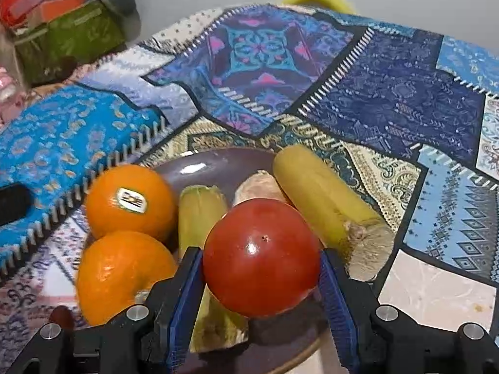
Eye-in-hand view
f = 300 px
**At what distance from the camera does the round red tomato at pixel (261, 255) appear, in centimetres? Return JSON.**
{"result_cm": 10}

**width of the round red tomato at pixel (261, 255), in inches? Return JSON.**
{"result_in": 2}

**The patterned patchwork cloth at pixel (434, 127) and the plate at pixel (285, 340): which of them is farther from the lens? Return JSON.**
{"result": "patterned patchwork cloth"}

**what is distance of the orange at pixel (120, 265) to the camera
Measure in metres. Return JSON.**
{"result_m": 0.14}

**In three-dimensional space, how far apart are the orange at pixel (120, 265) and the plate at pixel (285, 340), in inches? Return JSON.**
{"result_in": 4}

